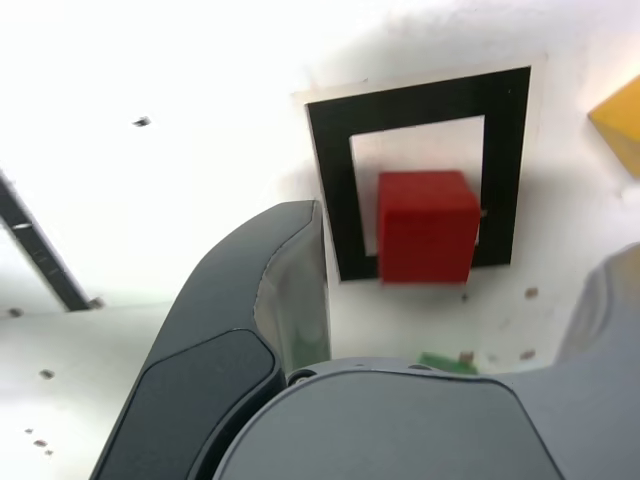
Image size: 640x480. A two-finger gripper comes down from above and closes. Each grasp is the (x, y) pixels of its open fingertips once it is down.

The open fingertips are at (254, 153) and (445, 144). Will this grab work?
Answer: No

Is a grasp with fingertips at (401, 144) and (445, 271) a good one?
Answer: Yes

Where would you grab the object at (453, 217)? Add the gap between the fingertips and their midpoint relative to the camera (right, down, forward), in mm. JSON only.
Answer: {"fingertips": [[336, 231], [505, 196]], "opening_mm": 84, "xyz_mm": [51, -13, 195]}

